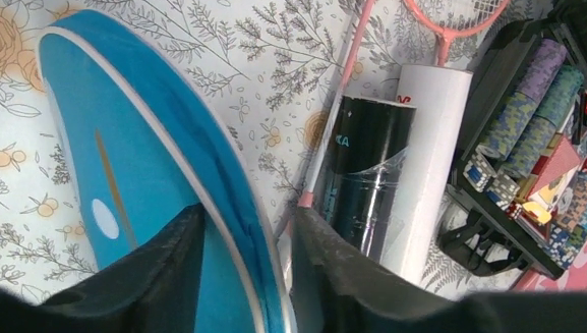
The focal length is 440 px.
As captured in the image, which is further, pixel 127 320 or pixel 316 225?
pixel 316 225

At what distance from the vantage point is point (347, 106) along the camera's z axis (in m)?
0.395

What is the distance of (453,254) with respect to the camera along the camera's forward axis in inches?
22.36

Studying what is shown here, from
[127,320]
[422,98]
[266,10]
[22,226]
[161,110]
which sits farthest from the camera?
[422,98]

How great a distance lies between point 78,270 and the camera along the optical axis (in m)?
0.331

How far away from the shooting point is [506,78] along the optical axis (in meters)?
0.480

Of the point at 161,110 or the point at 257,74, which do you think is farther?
the point at 257,74

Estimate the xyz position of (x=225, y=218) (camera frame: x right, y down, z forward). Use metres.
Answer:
(-0.022, 0.017, 0.139)

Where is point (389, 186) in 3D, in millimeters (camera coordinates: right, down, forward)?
(85, 18, 403)

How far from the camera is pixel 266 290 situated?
14.0 centimetres

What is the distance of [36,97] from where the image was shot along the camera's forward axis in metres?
0.285

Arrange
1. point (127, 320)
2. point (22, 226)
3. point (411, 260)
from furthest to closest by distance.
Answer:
point (411, 260) → point (22, 226) → point (127, 320)

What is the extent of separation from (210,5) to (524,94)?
1.129 feet

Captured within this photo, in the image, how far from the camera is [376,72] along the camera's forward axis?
44.2 cm

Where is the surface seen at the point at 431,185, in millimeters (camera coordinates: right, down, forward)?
(132, 19, 435)

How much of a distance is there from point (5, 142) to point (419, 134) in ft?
1.131

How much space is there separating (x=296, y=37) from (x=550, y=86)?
307 mm

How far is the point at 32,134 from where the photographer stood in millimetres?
289

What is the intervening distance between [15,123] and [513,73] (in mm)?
468

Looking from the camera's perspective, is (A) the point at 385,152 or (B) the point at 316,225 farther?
(A) the point at 385,152

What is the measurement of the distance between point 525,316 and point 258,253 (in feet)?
0.365

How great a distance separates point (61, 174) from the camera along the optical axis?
12.04 inches

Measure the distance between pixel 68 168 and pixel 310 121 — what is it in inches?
8.44
